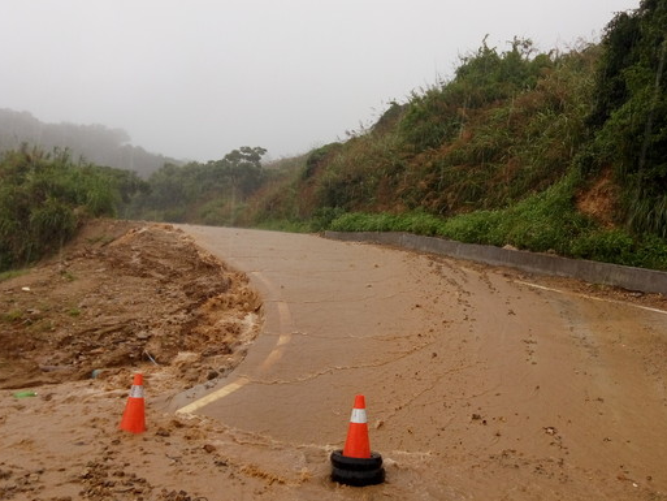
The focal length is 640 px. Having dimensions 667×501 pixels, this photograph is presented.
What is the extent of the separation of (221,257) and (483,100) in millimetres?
15423

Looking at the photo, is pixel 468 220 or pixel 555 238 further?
pixel 468 220

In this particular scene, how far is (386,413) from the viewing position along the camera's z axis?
536cm

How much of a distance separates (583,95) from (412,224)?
6382 mm

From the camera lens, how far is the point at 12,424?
4961mm

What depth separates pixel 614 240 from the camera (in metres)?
12.6

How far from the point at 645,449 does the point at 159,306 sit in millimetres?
7795

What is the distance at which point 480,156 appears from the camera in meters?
21.5

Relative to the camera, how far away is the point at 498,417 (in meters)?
5.30

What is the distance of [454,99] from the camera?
26.5 m

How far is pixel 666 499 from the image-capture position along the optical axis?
154 inches

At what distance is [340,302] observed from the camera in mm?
9844

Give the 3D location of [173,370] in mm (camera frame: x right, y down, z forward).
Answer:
(-1672, 1252, 6706)

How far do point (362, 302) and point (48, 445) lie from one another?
238 inches

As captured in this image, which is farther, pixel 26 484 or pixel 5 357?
pixel 5 357

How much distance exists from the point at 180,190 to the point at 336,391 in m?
54.7

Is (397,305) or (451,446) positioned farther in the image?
(397,305)

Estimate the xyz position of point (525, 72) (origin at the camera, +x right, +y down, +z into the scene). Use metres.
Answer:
(7.76, -7.18, 25.53)

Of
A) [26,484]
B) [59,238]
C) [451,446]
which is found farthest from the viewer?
[59,238]

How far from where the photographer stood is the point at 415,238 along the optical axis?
19.6 m

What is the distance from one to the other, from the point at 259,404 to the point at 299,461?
4.33ft

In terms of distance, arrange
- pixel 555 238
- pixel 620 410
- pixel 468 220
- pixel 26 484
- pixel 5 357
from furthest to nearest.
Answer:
pixel 468 220 > pixel 555 238 > pixel 5 357 > pixel 620 410 > pixel 26 484

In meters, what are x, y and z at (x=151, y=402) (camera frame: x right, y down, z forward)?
(-1.55, 1.29, 5.45)
